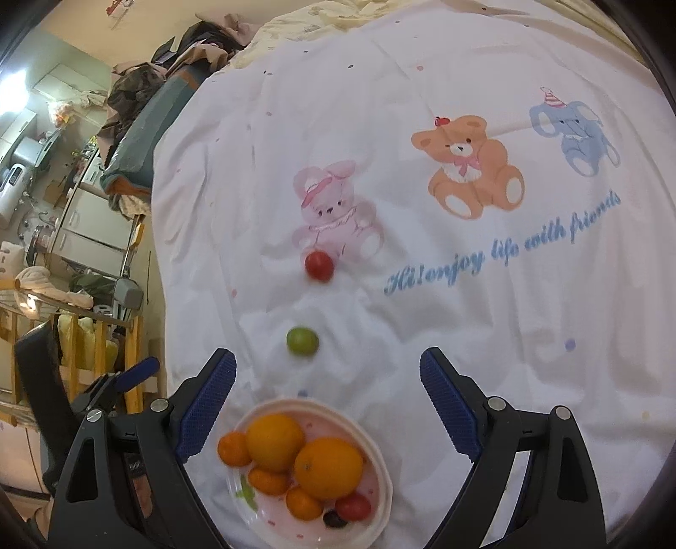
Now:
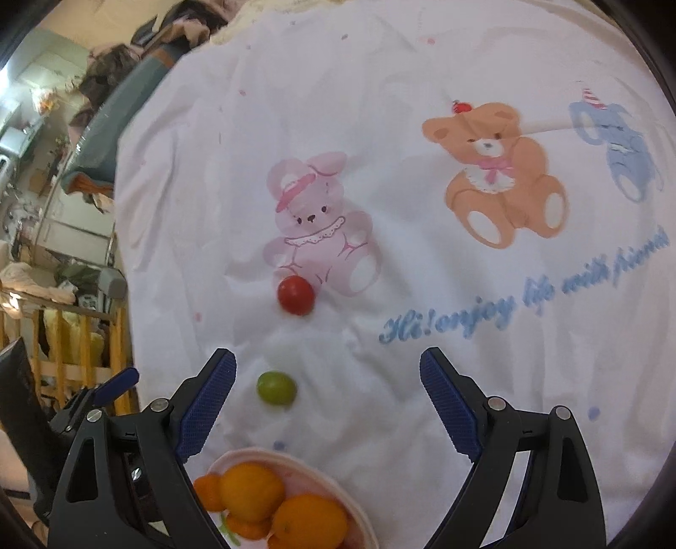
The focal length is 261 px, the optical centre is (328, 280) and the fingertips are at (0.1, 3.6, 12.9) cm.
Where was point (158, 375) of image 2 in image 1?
[192, 347]
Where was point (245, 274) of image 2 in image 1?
[277, 254]
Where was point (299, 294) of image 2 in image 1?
[322, 263]
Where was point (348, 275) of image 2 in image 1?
[359, 248]
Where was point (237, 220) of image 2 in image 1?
[269, 214]
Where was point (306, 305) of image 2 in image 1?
[327, 273]
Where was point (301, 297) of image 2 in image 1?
[323, 266]
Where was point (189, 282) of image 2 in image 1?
[226, 266]
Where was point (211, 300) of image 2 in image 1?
[246, 278]
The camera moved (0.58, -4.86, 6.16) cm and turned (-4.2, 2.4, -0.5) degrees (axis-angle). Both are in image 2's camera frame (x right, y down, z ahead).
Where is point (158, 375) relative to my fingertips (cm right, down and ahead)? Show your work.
Match in image 1: (192, 347)
Lens distortion: too large to triangulate
Estimated depth ≈ 25.7 cm
Right of the camera ≈ -21.0 cm
Down from the camera ≈ 11.7 cm
Offset = (right, down, depth) − fingertips = (-21.0, 11.7, 25.7) − (0.1, 3.6, 12.9) = (-21.1, 8.1, 12.8) cm
Between the fingers? no
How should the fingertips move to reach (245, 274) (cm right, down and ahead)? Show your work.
Match in image 1: (277, 254)
Lens distortion: small
Without the rotation = (277, 254) rotated by (4.2, -2.4, 0.5) degrees = (265, 234)
Disparity in y = 234 − 274 = -40 px
Pixels from centre = 234 − 280 = -46 px
Depth = (focal length × move down − pixels from centre × move ahead) / disparity = (261 × (-4.86) − (-46) × 6.16) / (-40) = (-1268.46 − (-283.36)) / (-40) = -985.1 / (-40) = 24.6 cm
Right of the camera ≈ -8.1 cm
Down from the camera ≈ -0.7 cm
Offset = (right, down, depth) − fingertips = (-8.1, -0.7, 24.6) − (0.1, 3.6, 12.9) = (-8.2, -4.3, 11.7) cm
Between the fingers? no
